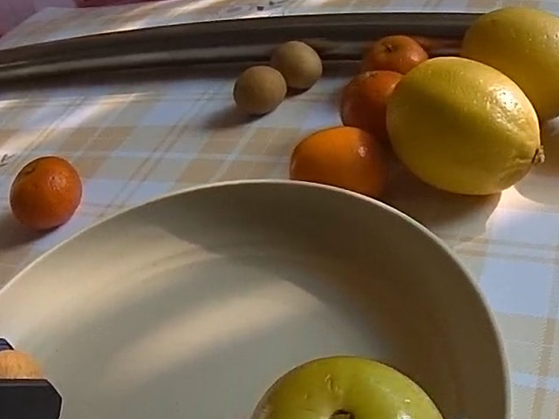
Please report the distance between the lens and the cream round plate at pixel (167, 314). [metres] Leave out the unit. 0.236
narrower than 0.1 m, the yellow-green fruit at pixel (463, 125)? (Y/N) Y
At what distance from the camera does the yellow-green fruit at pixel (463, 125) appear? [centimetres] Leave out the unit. 23.0
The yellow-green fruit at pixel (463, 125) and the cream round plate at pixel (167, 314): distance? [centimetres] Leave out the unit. 12.9
